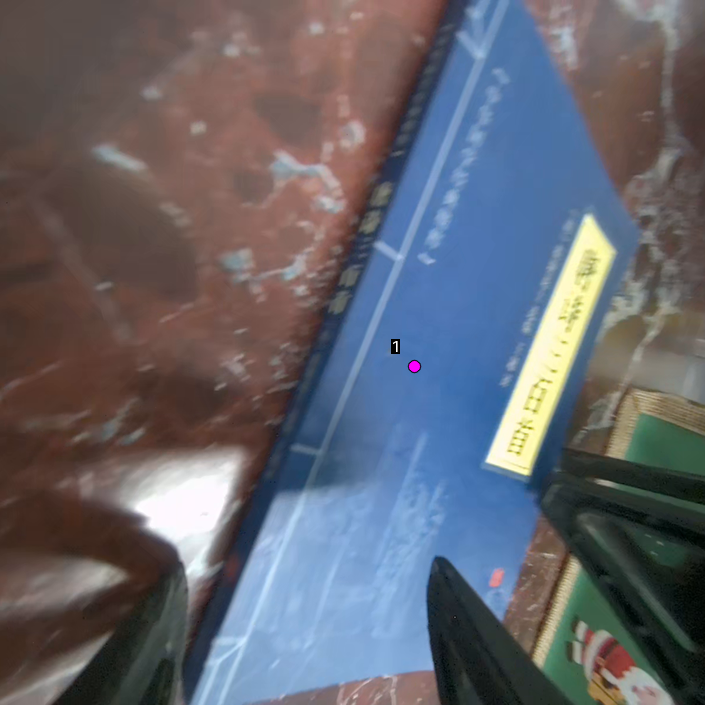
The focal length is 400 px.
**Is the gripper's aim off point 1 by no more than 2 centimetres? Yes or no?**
No

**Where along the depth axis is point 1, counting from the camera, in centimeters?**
The depth is 11.1 centimetres.

